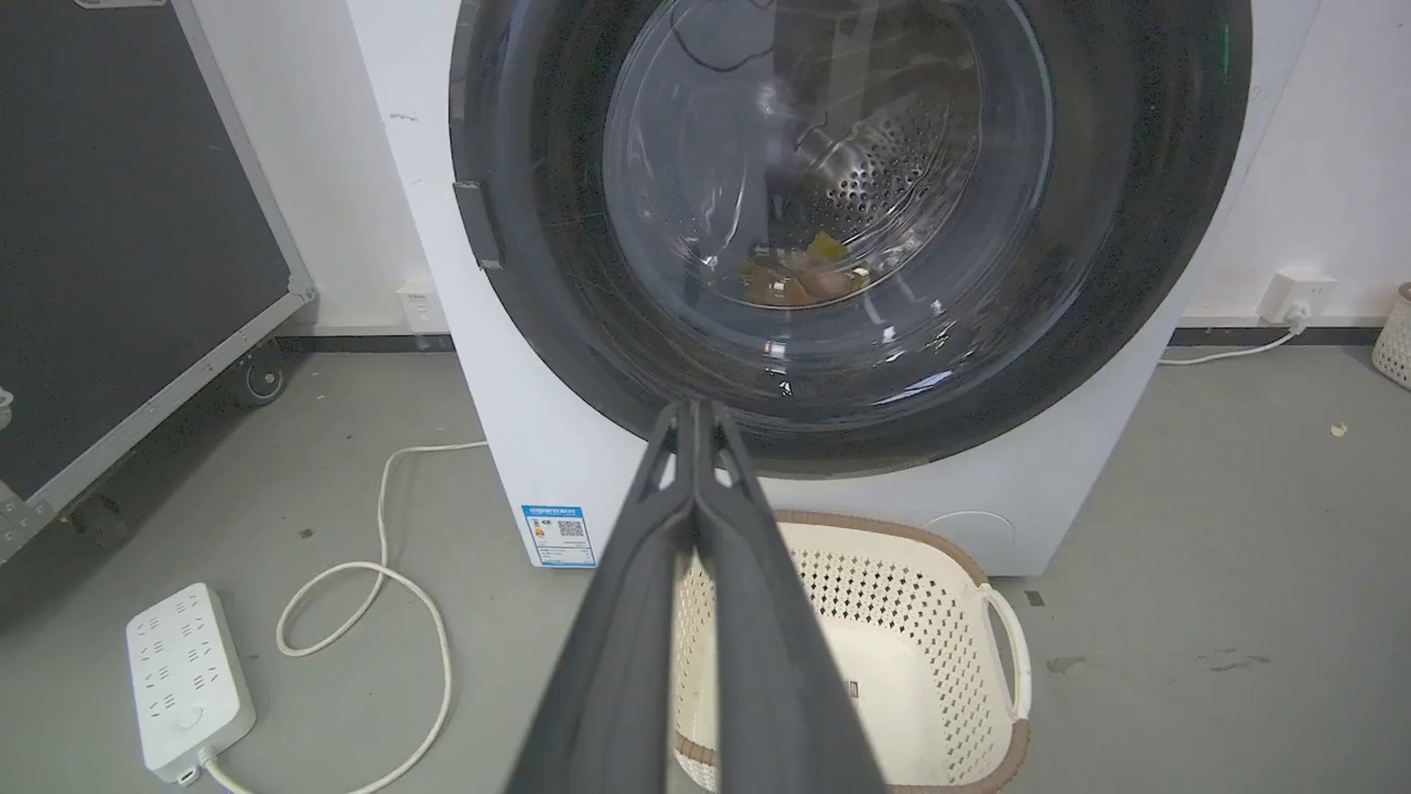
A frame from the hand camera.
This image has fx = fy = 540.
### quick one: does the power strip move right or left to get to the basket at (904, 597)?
right

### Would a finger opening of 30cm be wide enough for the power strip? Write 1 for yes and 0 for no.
1

